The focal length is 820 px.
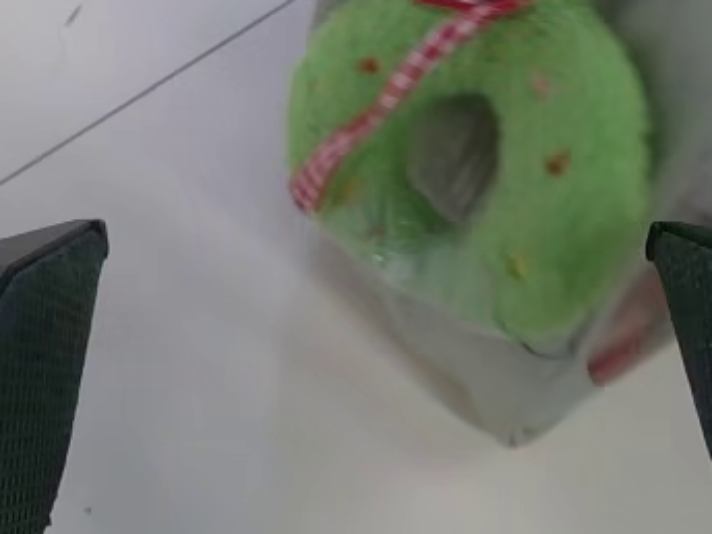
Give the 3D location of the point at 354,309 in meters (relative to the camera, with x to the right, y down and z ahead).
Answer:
(-0.001, 0.012, 0.239)

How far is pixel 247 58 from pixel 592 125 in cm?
19.1

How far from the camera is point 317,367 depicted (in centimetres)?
23.0

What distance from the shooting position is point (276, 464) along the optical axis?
21.5 cm

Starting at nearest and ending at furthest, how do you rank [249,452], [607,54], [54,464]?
[54,464], [607,54], [249,452]

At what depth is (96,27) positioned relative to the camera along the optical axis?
0.942 ft

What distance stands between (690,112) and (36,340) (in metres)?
0.092

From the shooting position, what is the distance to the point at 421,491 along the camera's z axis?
214 mm

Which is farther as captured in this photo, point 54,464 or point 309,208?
point 309,208

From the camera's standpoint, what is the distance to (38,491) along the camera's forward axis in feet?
0.255

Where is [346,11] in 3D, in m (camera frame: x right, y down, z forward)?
(-0.002, -0.044, 0.137)

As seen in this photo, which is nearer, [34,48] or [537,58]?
[537,58]

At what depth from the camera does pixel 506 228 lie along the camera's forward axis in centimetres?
12.6

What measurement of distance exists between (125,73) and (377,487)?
0.537 feet

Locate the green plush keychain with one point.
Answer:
[475, 154]

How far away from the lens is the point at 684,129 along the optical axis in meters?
0.118

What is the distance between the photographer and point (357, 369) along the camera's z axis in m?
0.230
